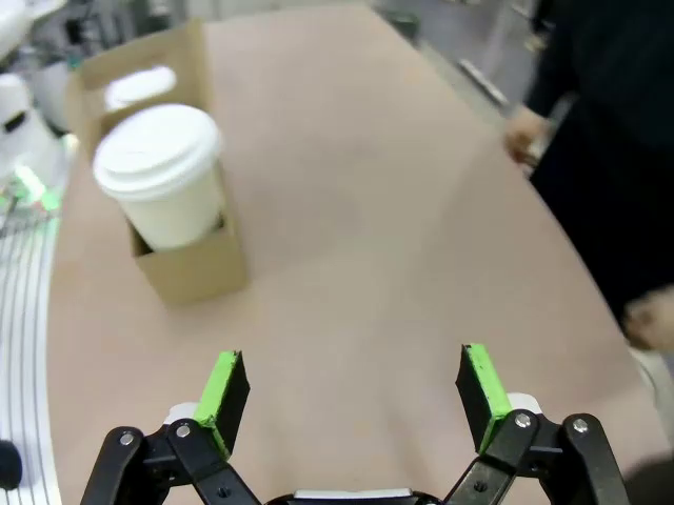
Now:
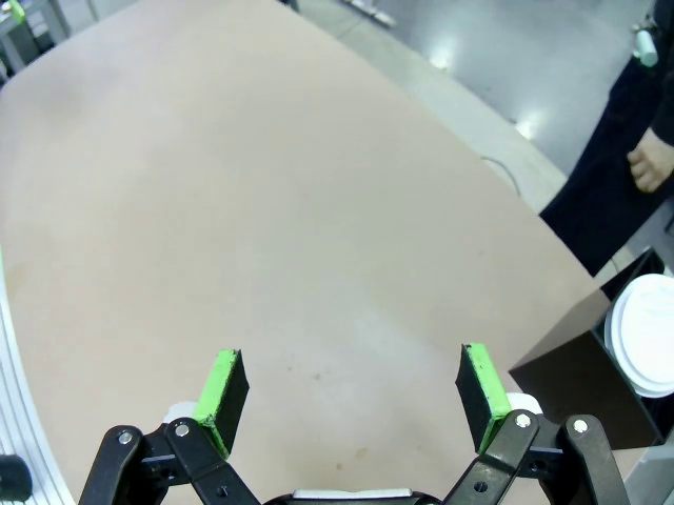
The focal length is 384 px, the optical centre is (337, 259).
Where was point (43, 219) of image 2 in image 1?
[113, 218]
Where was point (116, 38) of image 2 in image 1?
[237, 43]
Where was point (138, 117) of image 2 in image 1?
[247, 139]
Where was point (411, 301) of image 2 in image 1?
hidden
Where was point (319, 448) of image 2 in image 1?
out of view
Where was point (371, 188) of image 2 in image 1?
[491, 301]
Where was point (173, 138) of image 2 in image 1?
[283, 177]
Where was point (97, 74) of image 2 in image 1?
[209, 75]
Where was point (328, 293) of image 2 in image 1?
[423, 410]
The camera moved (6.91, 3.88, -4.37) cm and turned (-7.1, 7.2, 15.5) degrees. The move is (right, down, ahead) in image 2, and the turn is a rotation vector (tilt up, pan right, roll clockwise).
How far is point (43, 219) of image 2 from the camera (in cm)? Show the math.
Same point in image 1: (113, 218)
Lens distortion: too large to triangulate
Depth ≈ 41.3 cm
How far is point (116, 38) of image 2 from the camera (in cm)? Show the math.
Same point in image 1: (237, 43)
Lens distortion: too large to triangulate
Depth ≈ 61.0 cm
